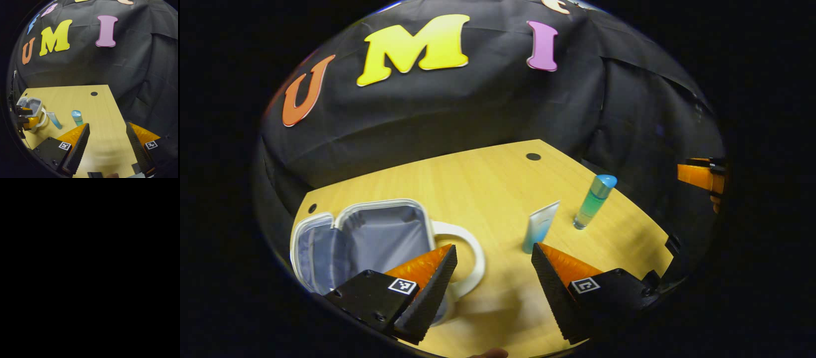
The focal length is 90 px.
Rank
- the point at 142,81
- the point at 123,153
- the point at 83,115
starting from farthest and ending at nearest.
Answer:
the point at 142,81
the point at 83,115
the point at 123,153

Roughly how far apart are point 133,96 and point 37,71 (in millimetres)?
1108

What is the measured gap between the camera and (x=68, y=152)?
0.063 metres

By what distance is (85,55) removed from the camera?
670 mm

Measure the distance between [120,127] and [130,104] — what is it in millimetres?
719

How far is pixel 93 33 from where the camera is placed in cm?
55.5

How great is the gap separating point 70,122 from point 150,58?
954 millimetres

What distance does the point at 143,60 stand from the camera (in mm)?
712

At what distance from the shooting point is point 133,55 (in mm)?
684

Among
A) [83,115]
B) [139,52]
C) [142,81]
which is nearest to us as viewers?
[83,115]

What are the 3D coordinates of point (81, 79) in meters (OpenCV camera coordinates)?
(-0.065, -0.101, 0.790)

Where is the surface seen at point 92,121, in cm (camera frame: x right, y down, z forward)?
(1.2, 20.3, 45.8)

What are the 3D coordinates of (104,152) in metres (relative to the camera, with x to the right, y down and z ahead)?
(0.049, 0.313, 0.285)

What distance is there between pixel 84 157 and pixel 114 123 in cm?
27.5

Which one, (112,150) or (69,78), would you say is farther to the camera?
(69,78)

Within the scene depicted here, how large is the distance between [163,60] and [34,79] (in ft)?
4.115

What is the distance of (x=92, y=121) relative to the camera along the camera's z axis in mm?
454

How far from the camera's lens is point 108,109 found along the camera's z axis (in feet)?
1.792

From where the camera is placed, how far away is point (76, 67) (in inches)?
28.49

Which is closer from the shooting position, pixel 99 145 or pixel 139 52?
pixel 99 145

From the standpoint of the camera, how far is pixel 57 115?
19.41 inches

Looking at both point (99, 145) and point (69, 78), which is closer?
point (99, 145)

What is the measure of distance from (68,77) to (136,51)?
67.0cm
